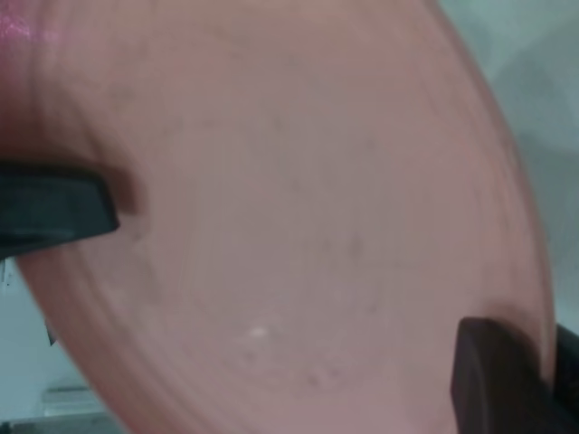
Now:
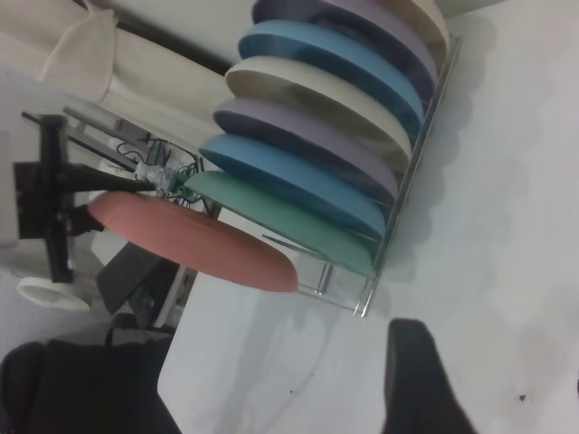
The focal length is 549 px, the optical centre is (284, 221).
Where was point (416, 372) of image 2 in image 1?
on the gripper
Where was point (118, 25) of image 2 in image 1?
out of view
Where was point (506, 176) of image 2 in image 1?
out of view
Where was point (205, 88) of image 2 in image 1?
out of view
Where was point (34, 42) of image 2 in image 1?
out of view
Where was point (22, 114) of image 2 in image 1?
out of view
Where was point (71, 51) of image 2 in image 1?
out of view
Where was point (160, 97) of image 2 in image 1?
out of view
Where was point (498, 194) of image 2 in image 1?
out of view
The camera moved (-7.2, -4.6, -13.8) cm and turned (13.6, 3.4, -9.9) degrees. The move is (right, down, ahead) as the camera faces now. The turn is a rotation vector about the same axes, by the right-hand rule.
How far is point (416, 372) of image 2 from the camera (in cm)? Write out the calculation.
In image 1: it moves with the camera, so can't triangulate
Estimated depth ≈ 9.8 cm
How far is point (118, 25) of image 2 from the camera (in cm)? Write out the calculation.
In image 1: out of view, so can't triangulate
Estimated depth ≈ 94.5 cm
